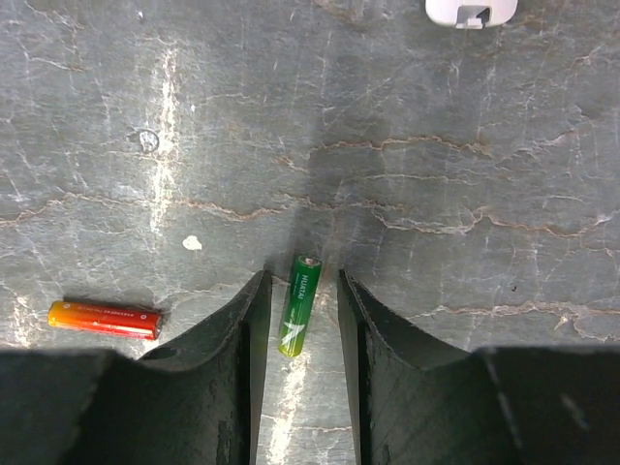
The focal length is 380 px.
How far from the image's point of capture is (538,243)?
146 mm

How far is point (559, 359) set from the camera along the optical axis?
0.034 m

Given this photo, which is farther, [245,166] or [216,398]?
[245,166]

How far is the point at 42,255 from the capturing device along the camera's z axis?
14.9cm

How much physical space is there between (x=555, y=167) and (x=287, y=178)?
0.097 meters

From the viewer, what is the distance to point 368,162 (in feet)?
0.443

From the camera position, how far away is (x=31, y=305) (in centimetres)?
15.8

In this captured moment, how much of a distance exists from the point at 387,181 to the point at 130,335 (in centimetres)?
11.9

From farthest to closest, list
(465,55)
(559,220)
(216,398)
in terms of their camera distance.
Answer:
(559,220)
(465,55)
(216,398)

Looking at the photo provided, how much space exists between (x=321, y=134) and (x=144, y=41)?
64mm

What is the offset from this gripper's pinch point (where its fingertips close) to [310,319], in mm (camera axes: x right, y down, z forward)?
(3, 18, 10)

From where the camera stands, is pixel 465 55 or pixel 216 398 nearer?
pixel 216 398

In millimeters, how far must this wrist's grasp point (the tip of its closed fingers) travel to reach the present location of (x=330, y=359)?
44

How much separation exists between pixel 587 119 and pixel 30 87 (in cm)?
19.0

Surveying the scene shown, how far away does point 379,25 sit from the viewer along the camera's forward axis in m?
0.119

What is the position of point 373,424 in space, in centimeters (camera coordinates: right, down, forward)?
(1.5, 4.5, 8.8)

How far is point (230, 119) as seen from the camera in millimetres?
130

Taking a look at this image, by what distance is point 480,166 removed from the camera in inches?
5.32

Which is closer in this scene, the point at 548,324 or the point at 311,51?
the point at 311,51

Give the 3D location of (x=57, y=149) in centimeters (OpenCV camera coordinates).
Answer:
(-9.0, -3.0, 13.4)

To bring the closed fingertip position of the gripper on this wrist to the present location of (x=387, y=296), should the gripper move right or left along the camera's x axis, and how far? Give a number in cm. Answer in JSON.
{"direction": "right", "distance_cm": 3.4}

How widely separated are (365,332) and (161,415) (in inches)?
2.21

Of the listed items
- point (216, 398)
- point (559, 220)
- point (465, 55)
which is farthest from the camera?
point (559, 220)

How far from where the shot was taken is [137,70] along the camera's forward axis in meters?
0.124

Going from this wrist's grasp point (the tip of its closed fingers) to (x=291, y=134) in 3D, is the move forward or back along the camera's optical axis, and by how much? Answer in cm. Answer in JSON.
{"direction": "back", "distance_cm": 1.8}

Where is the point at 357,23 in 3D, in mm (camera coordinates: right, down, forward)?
(16, -66, 119)

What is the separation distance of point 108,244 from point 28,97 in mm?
57
